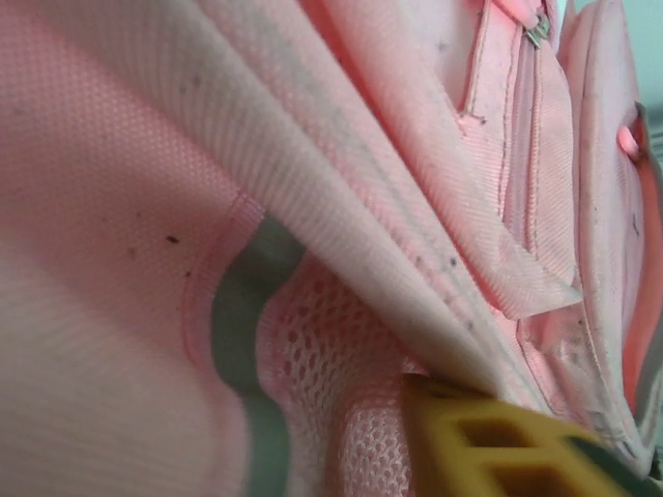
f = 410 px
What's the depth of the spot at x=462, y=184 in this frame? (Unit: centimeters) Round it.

10 centimeters

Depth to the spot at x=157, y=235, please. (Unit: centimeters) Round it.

8 centimeters

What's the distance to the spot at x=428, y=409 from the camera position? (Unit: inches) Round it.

3 inches

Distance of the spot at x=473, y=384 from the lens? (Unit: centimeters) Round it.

8 centimeters

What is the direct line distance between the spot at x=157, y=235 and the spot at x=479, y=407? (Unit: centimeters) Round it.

7 centimeters

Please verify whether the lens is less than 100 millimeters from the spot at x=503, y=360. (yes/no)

Yes

